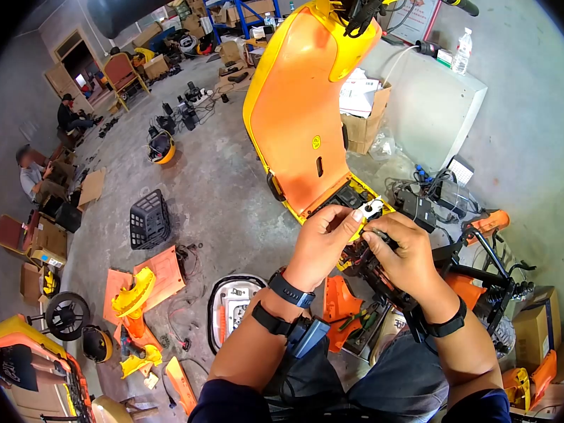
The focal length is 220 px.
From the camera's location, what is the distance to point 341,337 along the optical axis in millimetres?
696

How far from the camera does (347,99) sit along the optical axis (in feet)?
3.068

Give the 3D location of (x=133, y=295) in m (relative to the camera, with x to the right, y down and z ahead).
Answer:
(-0.738, 0.404, 0.830)

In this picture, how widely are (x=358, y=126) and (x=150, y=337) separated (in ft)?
4.679

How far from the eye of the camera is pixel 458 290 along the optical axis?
0.463 meters

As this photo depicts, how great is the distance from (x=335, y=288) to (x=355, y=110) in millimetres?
803

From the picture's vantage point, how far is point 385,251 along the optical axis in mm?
268

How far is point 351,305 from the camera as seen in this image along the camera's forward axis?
0.750 metres

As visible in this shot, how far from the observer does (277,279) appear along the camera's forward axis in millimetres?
292

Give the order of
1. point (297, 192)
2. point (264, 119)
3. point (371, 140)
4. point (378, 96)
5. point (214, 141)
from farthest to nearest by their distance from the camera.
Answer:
point (214, 141) > point (371, 140) > point (378, 96) > point (297, 192) > point (264, 119)

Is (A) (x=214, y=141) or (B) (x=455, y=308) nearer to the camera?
(B) (x=455, y=308)

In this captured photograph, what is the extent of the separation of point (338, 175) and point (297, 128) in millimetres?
352

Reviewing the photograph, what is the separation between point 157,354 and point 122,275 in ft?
1.747

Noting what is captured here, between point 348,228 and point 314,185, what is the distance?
48.3 cm

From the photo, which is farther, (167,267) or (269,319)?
(167,267)

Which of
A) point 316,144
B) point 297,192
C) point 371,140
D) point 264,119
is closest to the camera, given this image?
point 264,119

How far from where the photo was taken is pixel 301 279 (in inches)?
11.07

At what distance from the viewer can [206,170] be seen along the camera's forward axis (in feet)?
3.994

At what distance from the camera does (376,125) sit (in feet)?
3.273

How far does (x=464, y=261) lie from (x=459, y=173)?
17.54 inches

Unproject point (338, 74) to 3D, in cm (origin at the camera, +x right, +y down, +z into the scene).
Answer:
(10.4, -25.9, 34.1)

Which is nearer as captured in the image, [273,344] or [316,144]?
[273,344]

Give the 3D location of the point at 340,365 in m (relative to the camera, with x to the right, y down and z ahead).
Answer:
(0.225, 0.599, 0.664)
